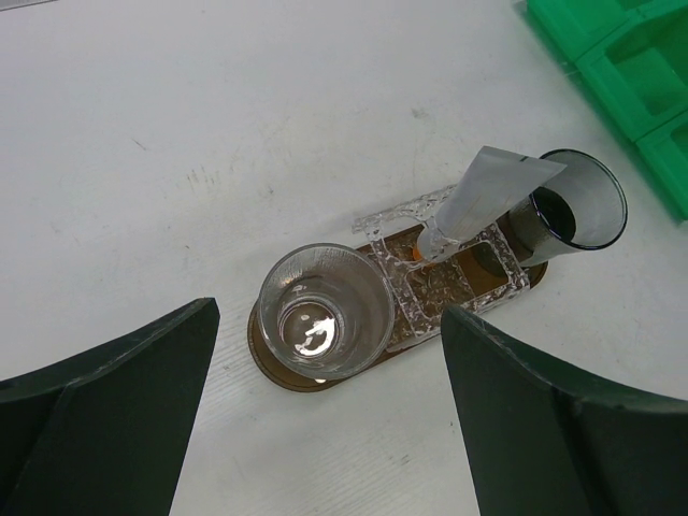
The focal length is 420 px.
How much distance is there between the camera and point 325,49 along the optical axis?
0.479 metres

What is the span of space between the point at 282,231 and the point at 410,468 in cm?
24.2

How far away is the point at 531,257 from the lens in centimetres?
34.8

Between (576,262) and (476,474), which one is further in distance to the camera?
(576,262)

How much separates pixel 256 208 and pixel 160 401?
31.7 centimetres

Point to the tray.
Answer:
(282, 374)

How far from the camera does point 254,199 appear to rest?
0.410 metres

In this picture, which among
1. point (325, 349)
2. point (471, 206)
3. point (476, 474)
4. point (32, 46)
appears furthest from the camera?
point (32, 46)

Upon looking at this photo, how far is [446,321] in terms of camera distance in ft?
0.475

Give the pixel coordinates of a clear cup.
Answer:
(324,312)

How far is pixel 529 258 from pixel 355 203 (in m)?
0.172

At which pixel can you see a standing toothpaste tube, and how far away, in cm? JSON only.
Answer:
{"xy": [478, 199], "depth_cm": 27.0}

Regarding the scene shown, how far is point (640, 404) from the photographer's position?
63 mm

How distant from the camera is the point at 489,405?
0.327 feet

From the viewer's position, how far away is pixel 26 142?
0.386 meters

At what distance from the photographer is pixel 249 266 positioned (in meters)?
0.390

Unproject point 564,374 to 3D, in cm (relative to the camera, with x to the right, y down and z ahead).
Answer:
(4.4, 2.2, 8.3)

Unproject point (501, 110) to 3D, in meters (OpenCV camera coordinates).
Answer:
(0.190, -0.181, 0.500)

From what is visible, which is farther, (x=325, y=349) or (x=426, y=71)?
(x=426, y=71)

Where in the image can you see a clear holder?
[453,277]

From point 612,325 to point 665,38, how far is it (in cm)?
40.4
